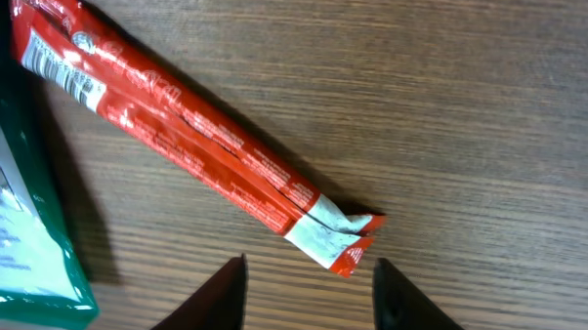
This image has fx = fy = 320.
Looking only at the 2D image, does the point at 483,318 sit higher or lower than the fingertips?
lower
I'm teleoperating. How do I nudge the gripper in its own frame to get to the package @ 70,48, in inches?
left by 3.2; up by 2.4; forward by 1.6
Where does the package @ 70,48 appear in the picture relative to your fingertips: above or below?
above
